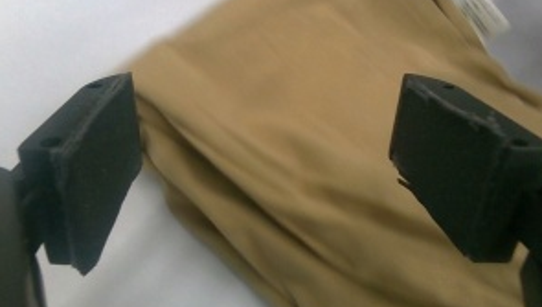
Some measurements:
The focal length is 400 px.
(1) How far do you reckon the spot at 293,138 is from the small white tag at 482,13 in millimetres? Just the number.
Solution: 138
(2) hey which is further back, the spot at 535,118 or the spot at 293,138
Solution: spot at 535,118
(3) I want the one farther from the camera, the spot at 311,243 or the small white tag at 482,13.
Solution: small white tag at 482,13
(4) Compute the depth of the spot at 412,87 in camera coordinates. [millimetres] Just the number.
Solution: 100
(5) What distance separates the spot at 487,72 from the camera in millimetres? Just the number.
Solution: 203
